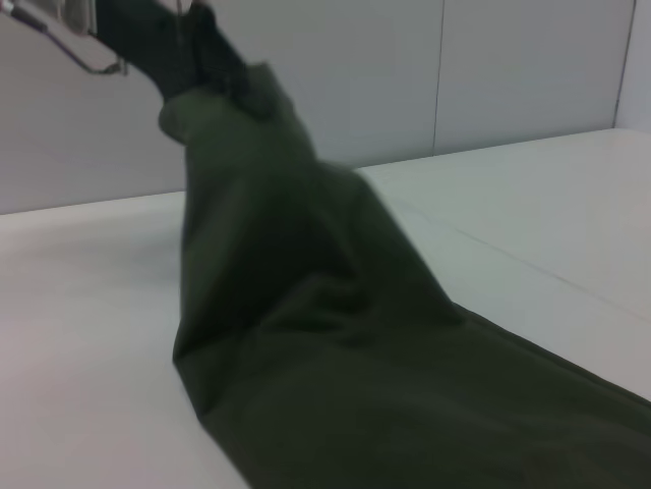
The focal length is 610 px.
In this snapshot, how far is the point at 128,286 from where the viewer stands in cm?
54.6

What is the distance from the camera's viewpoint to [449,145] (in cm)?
100.9

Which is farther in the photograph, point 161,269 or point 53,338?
point 161,269

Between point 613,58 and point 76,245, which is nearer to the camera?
point 76,245

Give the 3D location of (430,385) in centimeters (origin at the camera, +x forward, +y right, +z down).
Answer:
(39.9, 6.4, 9.0)

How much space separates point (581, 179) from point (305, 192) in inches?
20.55

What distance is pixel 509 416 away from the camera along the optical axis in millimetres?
370

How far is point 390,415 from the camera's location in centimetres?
37.0

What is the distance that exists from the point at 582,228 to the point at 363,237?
300 mm

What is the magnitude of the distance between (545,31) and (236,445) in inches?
35.52

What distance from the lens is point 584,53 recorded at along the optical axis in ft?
3.485

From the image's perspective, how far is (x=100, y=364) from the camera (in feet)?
1.411

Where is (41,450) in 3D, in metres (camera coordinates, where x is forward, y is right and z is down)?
(0.346, -0.161, 0.114)

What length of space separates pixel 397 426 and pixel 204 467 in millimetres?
110

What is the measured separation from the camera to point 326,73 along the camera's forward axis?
0.866 metres

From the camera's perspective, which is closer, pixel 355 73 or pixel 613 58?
pixel 355 73

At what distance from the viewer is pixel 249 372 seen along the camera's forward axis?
0.412m

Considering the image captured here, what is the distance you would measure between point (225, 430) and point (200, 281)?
126 millimetres

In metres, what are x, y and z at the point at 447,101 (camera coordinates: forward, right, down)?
(0.976, 0.183, -0.229)

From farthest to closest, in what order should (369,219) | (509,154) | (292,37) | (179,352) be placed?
1. (509,154)
2. (292,37)
3. (369,219)
4. (179,352)

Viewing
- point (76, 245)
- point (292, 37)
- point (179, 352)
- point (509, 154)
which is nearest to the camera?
point (179, 352)

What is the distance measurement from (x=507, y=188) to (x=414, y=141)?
208 mm

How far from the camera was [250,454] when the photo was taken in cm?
33.8
